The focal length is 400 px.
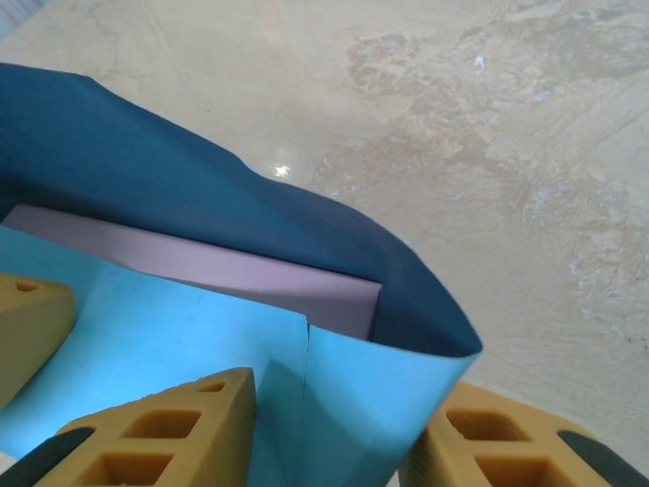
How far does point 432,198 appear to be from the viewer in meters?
0.292

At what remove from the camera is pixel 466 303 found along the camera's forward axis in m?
0.252

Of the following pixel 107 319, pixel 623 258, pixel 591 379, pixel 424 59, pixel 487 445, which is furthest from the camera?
pixel 424 59

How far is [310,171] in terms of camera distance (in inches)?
12.72

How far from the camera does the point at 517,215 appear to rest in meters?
0.274

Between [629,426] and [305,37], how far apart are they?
1.334ft

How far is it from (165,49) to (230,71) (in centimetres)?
10.0

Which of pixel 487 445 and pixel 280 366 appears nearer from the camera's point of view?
pixel 487 445

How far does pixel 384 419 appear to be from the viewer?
0.065 m

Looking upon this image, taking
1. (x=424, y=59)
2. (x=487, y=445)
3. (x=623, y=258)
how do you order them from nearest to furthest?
(x=487, y=445)
(x=623, y=258)
(x=424, y=59)

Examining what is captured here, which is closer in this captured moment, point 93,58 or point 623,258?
point 623,258

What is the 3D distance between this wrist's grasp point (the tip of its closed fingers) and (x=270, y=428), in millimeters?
18

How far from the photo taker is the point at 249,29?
430 mm

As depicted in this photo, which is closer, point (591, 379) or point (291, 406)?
point (291, 406)

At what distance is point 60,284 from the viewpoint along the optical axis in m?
0.114

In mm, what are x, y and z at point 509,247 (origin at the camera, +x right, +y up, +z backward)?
(125, -4, -264)

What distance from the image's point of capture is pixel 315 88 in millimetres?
368

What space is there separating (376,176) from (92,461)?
27.7 centimetres

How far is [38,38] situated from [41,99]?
1.731 feet

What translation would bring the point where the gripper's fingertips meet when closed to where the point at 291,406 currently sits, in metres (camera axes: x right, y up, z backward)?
(-0.008, -0.006, -0.003)

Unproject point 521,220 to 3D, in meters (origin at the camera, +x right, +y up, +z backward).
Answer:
(0.137, 0.014, -0.272)

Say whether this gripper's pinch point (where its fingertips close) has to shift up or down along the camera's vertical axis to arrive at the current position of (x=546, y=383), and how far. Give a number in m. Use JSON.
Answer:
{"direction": "down", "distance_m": 0.046}

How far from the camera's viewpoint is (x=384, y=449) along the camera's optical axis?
0.066 meters

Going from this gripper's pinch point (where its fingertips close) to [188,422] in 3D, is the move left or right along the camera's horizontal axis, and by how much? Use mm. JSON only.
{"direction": "left", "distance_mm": 25}

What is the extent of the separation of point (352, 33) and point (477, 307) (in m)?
0.297

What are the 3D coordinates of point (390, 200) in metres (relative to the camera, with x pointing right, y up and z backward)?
(0.051, 0.030, -0.297)

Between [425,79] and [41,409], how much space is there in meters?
0.349
